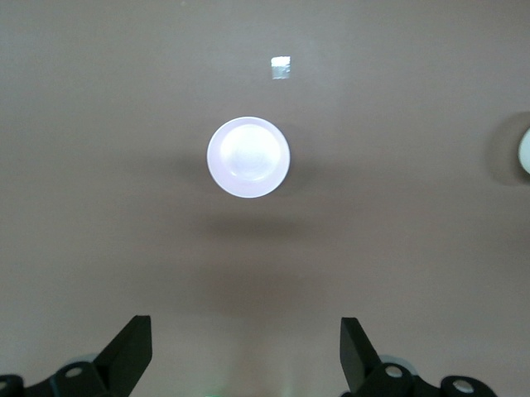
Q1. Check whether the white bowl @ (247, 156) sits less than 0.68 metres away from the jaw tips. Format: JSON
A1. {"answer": true}

